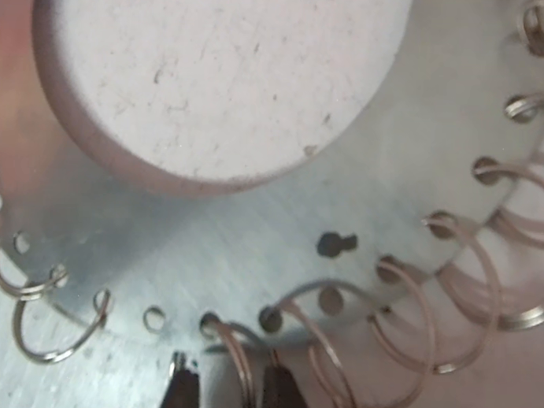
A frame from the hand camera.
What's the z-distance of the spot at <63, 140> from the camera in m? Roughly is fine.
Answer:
0.12 metres
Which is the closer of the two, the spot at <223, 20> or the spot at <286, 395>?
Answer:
the spot at <286, 395>
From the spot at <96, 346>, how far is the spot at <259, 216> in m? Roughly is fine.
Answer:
0.05 metres
